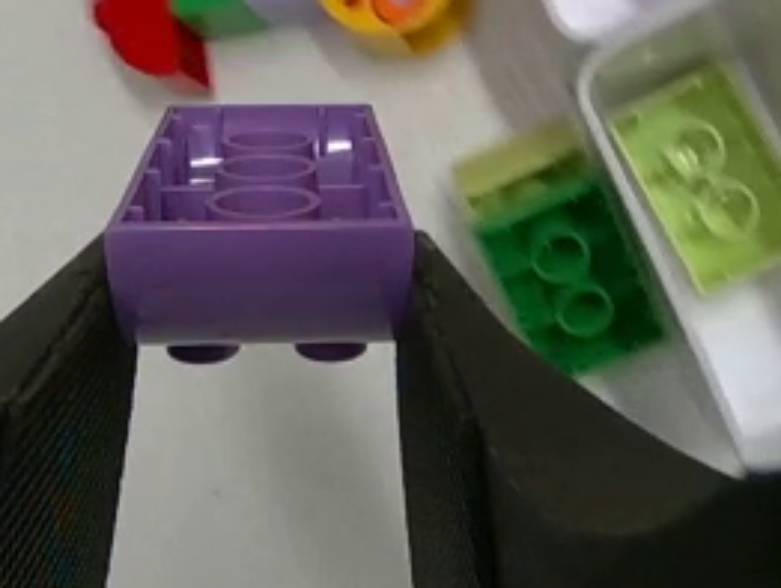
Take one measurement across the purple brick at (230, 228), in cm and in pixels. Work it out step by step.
Real size ≈ 3.2 cm
Edge pixels: (108, 228), (412, 228)
Apparent size = 412 - 108 = 304 px
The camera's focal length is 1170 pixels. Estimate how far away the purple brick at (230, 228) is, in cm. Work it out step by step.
Depth = focal length × real size / apparent size = 1170 × 3.2 / 304 = 12.3 cm
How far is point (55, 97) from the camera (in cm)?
34.7
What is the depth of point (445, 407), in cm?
9.2
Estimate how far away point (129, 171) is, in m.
0.34
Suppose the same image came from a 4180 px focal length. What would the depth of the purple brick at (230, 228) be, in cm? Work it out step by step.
Depth = focal length × real size / apparent size = 4180 × 3.2 / 304 = 44.0 cm
